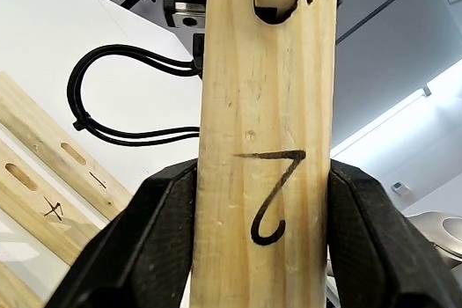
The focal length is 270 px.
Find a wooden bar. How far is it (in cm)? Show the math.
Pixel: (257, 284)
Opposite edges: (202, 121), (330, 126)
Apparent span = sqrt((330 - 202)**2 + (126 - 121)**2) = 128 px
Physical span ~ 4.0 cm
Distance from the camera = focal length * physical span / apparent span = 270 * 4.0 / 128 = 8.4 cm
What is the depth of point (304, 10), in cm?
8.4
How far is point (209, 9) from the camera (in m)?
0.08
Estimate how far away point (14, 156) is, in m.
0.24
